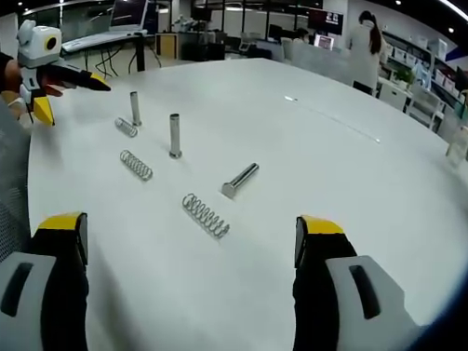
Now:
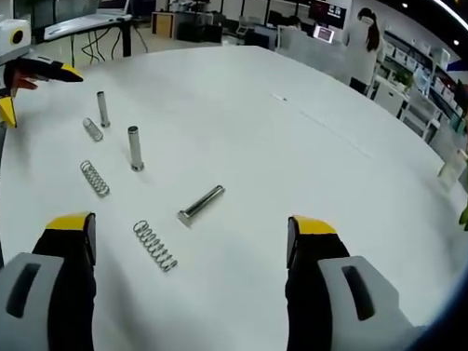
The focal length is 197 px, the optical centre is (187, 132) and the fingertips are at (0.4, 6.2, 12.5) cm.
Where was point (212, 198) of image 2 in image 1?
[251, 173]
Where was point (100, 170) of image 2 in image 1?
[140, 158]
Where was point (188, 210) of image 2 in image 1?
[233, 182]
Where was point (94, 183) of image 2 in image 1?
[136, 170]
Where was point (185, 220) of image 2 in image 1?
[230, 191]
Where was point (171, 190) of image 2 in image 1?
[211, 170]
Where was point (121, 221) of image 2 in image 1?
[168, 198]
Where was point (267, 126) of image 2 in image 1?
[285, 120]
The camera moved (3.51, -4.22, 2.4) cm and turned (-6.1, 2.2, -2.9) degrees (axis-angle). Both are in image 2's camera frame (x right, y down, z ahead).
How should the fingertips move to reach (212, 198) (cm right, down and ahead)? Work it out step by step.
Match in image 1: (251, 173)
Lens distortion: small
With the camera's turn undone = (251, 173) rotated by (6.1, -2.2, 2.9) degrees = (240, 154)
Parallax in y = 154 - 198 = -44 px
Pixels from centre = 154 - 132 = 22 px
Depth = (focal length * move down - pixels from centre * move ahead) / parallax = (197 * (-4.22) - 22 * 2.4) / (-44) = (-831.34 - 52.8) / (-44) = -884.14 / (-44) = 20.1 cm
Right of the camera ~ 2.7 cm
Down from the camera ~ 7.1 cm
From the fingertips = (right, down, depth) - fingertips = (2.7, 7.1, 20.1) - (0.4, 6.2, 12.5) = (2.3, 0.9, 7.6) cm
If I closed now, would that point be between the fingertips? no
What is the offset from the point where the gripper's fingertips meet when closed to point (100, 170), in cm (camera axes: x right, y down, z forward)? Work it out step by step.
Match in image 1: (140, 158)
Lens distortion: small
With the camera's turn undone = (140, 158) rotated by (6.1, -2.2, 2.9) degrees = (132, 134)
Parallax in y = 134 - 170 = -36 px
Pixels from centre = 134 - 132 = 2 px
Depth = (focal length * move down - pixels from centre * move ahead) / parallax = (197 * (-4.22) - 2 * 2.4) / (-36) = (-831.34 - 4.8) / (-36) = -836.14 / (-36) = 23.2 cm
Right of the camera ~ -11.2 cm
Down from the camera ~ 5.0 cm
From the fingertips = (right, down, depth) - fingertips = (-11.2, 5.0, 23.2) - (0.4, 6.2, 12.5) = (-11.6, -1.2, 10.7) cm
If I closed now, would that point be between the fingertips? no
